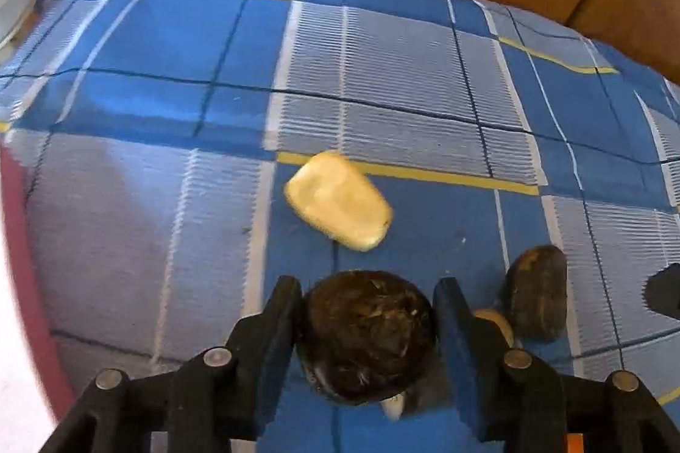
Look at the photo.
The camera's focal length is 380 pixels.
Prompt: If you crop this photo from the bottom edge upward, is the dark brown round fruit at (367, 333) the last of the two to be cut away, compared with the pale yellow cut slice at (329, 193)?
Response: No.

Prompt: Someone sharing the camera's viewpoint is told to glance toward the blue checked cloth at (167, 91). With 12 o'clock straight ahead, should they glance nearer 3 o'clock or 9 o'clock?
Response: 9 o'clock.

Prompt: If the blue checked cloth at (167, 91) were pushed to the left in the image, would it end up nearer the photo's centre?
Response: No.

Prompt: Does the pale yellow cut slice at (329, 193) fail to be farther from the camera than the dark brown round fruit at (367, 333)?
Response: No.

